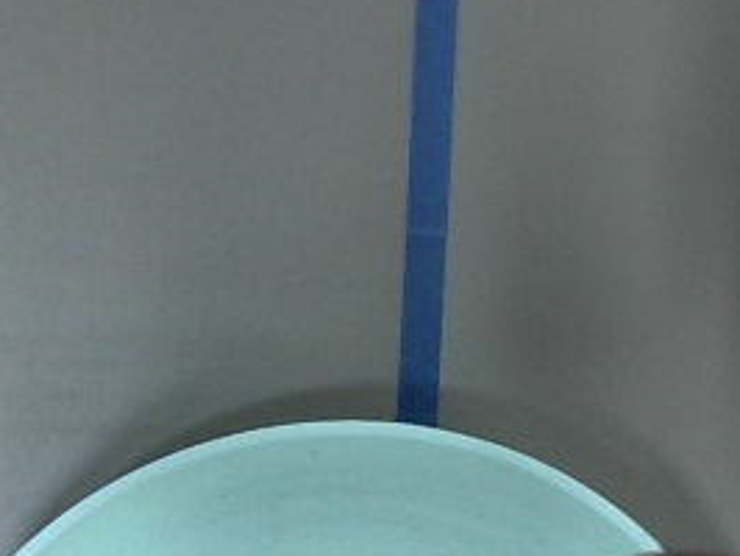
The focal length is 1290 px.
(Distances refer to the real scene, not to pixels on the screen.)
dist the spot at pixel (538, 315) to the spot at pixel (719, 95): 6.9 cm
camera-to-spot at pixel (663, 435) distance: 31.0 cm
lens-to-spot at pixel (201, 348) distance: 30.9 cm
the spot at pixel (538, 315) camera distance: 30.8 cm
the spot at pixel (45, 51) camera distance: 30.4 cm
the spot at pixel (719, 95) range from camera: 30.4 cm
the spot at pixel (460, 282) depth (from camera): 30.8 cm
